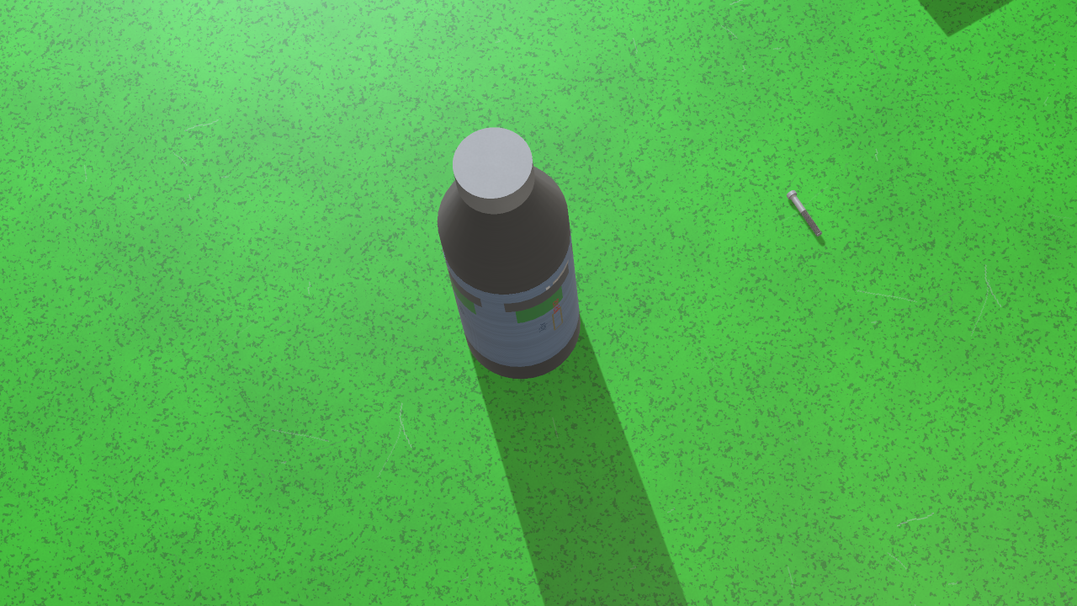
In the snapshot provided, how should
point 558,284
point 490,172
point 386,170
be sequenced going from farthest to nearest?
point 386,170
point 558,284
point 490,172

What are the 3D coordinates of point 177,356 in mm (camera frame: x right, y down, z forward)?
(-163, 24, 847)

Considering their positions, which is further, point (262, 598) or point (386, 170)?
point (386, 170)

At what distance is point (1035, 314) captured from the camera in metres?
0.829

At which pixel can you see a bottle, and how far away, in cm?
[509, 257], 72.6 cm

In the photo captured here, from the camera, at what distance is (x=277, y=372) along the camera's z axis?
2.759ft

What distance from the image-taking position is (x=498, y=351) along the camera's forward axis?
31.71 inches

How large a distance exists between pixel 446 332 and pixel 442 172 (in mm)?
81

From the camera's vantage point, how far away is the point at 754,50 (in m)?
0.892

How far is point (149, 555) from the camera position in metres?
0.810

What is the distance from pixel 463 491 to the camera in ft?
2.667

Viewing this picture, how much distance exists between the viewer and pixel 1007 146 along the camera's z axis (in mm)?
863

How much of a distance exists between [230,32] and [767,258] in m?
0.285

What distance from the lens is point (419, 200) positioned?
34.29 inches

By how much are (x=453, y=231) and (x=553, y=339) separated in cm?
9.5

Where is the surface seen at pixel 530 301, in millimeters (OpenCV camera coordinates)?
(-3, -1, 758)

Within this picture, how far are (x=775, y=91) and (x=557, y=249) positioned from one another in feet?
0.641

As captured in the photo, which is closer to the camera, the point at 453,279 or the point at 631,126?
the point at 453,279
